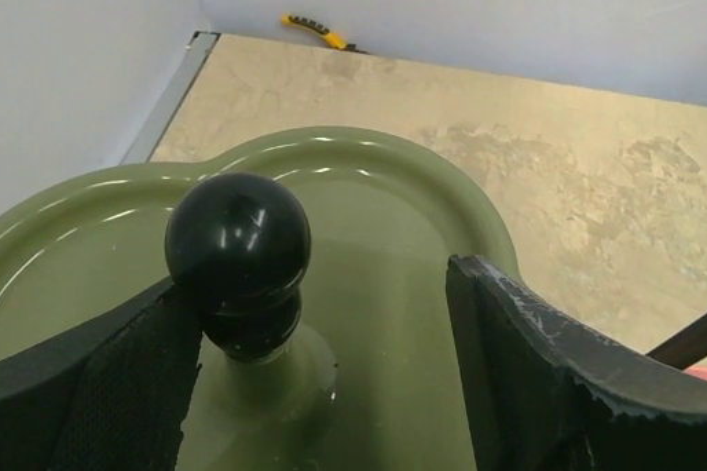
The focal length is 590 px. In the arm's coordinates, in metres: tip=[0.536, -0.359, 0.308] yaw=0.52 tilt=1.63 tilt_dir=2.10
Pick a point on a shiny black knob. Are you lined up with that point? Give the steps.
Shiny black knob: at (240, 227)
Spot straight below the gripper: (335, 349)
Gap right in the image ≈ -0.018 m
Gap up in the image ≈ -0.017 m, ignoring height (the point only appears above the landing spot because of the viewpoint)
Image right, in the arm's axes = (cos(yaw), sin(yaw)) = (cos(0.52), sin(0.52)) = (0.868, 0.497)
Image up, in the arm's axes = (-sin(yaw), cos(yaw)) = (-0.497, 0.868)
Move = gap right × image right + gap up × image up = -0.018 × (0.868, 0.497) + (-0.017) × (-0.497, 0.868) = (-0.007, -0.024) m
Target = tip + move = (0.536, -0.359) + (-0.007, -0.024) = (0.529, -0.383) m
Length of the move = √((-0.007)² + (-0.024)²) = 0.025 m
Lined up (within 0.02 m)? 0.025 ≥ 0.02, so no
